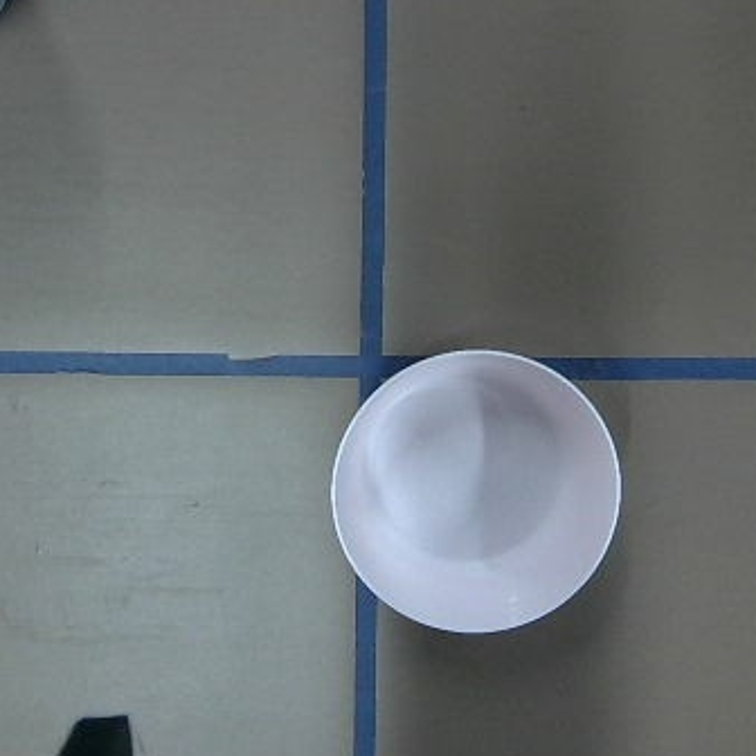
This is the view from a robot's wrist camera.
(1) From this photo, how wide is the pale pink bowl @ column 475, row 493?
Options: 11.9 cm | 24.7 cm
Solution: 11.9 cm
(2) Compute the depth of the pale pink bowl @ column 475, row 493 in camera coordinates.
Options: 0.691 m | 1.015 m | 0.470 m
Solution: 0.470 m
